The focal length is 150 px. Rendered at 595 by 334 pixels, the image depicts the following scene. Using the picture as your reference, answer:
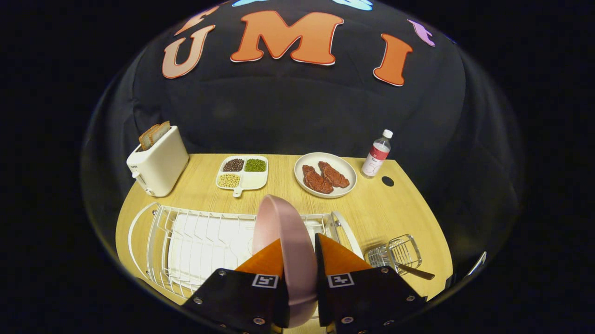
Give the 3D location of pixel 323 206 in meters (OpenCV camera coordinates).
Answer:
(0.056, 0.099, 0.380)

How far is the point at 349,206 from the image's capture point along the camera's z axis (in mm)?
389

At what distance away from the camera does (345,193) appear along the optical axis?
0.389 meters

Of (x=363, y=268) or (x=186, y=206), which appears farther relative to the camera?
(x=186, y=206)

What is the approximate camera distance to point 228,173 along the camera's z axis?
16.43 inches

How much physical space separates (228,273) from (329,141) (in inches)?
23.76

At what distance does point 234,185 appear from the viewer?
383 millimetres

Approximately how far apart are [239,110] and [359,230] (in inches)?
22.99

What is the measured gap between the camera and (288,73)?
1.300 feet

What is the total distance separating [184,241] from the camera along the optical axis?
0.230 metres

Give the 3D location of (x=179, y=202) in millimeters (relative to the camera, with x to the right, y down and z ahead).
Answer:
(-338, 93, 311)

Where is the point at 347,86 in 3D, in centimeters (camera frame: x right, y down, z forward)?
(15.9, -34.9, 43.1)

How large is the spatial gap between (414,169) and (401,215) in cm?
50.1

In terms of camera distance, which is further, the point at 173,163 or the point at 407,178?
the point at 407,178

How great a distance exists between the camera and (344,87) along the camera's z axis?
1.436ft

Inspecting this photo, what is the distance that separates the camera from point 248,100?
459 mm

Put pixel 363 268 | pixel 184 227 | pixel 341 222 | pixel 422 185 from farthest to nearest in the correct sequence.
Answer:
pixel 422 185 → pixel 184 227 → pixel 341 222 → pixel 363 268

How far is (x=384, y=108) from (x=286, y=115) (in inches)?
15.33

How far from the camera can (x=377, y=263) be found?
221 millimetres

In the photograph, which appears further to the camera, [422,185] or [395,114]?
[422,185]

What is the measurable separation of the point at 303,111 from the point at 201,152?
0.511 metres

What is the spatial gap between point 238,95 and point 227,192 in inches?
14.95

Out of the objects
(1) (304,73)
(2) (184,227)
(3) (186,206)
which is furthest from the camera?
(1) (304,73)
